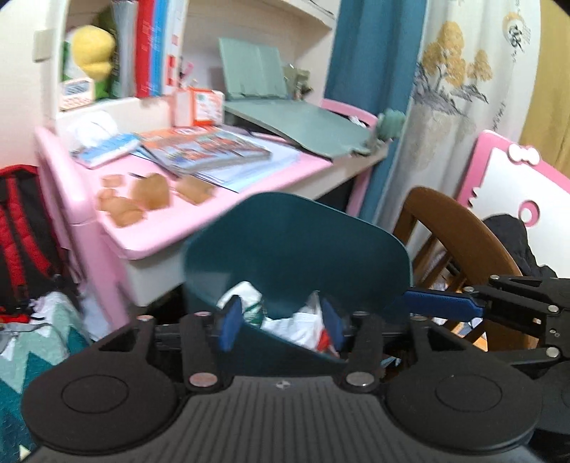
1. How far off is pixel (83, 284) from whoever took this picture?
The depth is 646 mm.
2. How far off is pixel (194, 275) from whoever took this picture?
The depth is 255 mm.
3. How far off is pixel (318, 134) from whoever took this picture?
The depth is 645 mm.
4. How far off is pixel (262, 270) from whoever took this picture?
The depth is 416 mm.
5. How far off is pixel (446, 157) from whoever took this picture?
The depth is 1000 mm.
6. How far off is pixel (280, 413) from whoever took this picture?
The depth is 46 mm.
